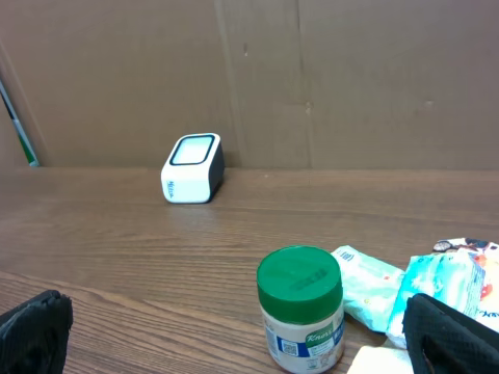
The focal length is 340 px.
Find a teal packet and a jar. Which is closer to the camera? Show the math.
Teal packet: pixel (370, 276), depth: about 32.4 cm
Jar: pixel (299, 281), depth: about 25.0 cm
Comparison: 25.0 < 32.4
Answer: jar
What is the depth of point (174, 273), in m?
0.416
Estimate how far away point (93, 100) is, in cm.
80.3
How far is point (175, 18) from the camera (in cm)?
62.1
